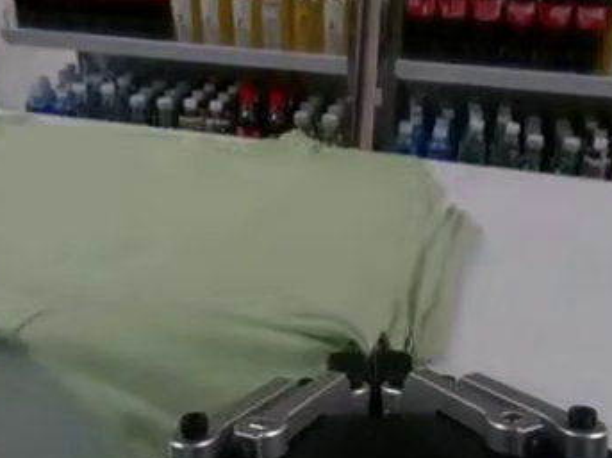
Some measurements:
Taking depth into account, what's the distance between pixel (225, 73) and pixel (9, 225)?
47.0 inches.
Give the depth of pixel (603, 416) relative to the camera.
13.5 inches.
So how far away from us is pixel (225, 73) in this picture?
65.0 inches.
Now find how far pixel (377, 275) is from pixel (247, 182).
7.9 inches.
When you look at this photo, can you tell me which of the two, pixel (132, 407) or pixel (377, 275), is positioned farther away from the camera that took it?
Pixel (377, 275).
